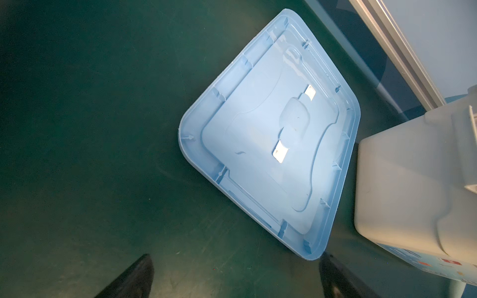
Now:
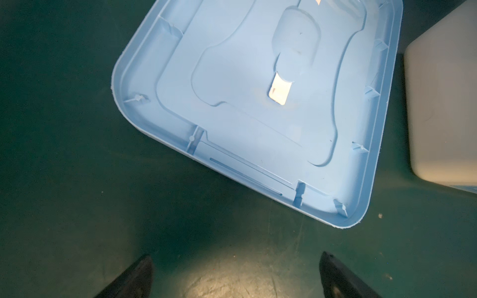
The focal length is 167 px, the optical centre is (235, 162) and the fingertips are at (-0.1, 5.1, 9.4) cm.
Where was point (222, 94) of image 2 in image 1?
[243, 147]
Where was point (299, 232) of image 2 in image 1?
[278, 258]
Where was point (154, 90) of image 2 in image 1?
[199, 134]
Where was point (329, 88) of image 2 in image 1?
[310, 157]
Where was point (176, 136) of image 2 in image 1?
[208, 169]
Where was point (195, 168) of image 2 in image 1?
[216, 195]
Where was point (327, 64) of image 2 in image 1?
[311, 141]
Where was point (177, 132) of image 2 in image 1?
[208, 167]
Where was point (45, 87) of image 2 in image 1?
[127, 113]
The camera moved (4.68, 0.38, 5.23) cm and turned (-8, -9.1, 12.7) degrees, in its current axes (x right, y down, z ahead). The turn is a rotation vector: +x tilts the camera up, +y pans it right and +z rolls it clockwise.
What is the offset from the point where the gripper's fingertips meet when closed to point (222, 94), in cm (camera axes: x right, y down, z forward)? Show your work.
Match in image 1: (243, 147)
Lens distortion: small
Corrected for the turn = (243, 147) rotated by (8, 9.1, -12.7) degrees = (264, 118)
Shift in x = 264 - 222 = 42 px
Pixels from centre = 264 - 235 = 29 px
Depth = (focal length * move right - pixels from centre * move ahead) / shift = (167 * 4.68 - 29 * 5.23) / 42 = (781.56 - 151.67) / 42 = 629.89 / 42 = 15.0 cm
Right of the camera ~ -1.1 cm
Down from the camera ~ -5.7 cm
From the fingertips = (right, down, depth) - fingertips = (-1.1, -5.7, 15.0) - (-0.1, 5.1, 9.4) = (-1.0, -10.8, 5.6) cm
Between the fingers? no
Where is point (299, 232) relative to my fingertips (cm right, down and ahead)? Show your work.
Match in image 1: (278, 258)
Lens distortion: small, but non-square pixels can throw off triangulation
Depth ~ 15.6 cm
Right of the camera ~ 6.1 cm
Down from the camera ~ 6.0 cm
From the fingertips = (right, down, depth) - fingertips = (6.1, 6.0, 15.6) - (-0.1, 5.1, 9.4) = (6.2, 0.9, 6.2) cm
Between the fingers? no
